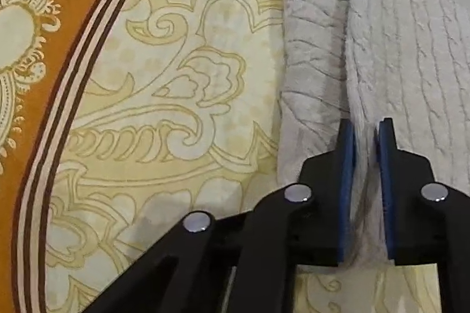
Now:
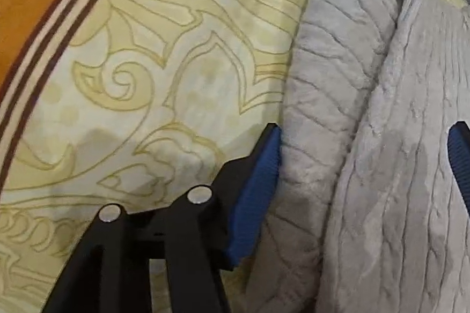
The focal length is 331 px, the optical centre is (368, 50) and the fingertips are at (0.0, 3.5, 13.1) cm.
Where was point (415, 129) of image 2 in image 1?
[390, 21]
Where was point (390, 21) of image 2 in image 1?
out of view
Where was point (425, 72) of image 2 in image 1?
out of view
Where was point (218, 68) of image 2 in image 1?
[231, 8]
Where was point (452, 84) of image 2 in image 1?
out of view
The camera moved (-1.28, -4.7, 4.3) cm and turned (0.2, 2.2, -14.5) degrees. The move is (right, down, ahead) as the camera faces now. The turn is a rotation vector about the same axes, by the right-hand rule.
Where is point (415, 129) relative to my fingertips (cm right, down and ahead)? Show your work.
Match in image 1: (390, 21)
Lens distortion: small
Corrected for the turn = (390, 21) rotated by (-0.2, -2.2, 14.5) degrees = (384, 27)
Parallax in y = 27 - 129 = -102 px
Pixels from centre = 27 - 50 = -23 px
Depth = (focal length × move down - pixels from centre × move ahead) / parallax = (331 × (-4.7) - (-23) × 4.3) / (-102) = (-1555.7 - (-98.9)) / (-102) = -1456.8 / (-102) = 14.3 cm
Right of the camera = (x - centre x) × depth / focal length = (415 - 368) × 14.3 / 331 = 2.0 cm
Down from the camera = (y - centre y) × depth / focal length = (129 - 50) × 14.3 / 331 = 3.4 cm
Offset = (right, down, depth) - fingertips = (2.0, 3.4, 14.3) - (0.0, 3.5, 13.1) = (2.0, -0.1, 1.2) cm
Is that point where the fingertips would close? maybe
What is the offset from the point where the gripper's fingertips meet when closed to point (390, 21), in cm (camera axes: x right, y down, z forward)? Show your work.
Match in image 1: out of view, so can't triangulate
Estimated depth ≈ 16.2 cm
Right of the camera = (x - centre x) × depth / focal length = (390 - 368) × 16.2 / 331 = 1.1 cm
Down from the camera = (y - centre y) × depth / focal length = (21 - 50) × 16.2 / 331 = -1.4 cm
Offset = (right, down, depth) - fingertips = (1.1, -1.4, 16.2) - (0.0, 3.5, 13.1) = (1.1, -4.9, 3.1) cm
Is that point where the fingertips would close? no
